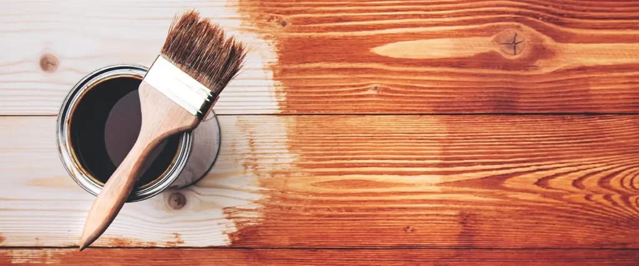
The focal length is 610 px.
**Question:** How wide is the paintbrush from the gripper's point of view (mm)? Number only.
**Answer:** 53

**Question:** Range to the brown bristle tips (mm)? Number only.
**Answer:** 487

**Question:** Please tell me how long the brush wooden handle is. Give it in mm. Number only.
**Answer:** 134

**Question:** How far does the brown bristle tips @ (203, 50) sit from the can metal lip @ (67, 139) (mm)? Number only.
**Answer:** 134

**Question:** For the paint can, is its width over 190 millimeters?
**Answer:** No.

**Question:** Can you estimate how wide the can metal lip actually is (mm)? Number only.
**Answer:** 112

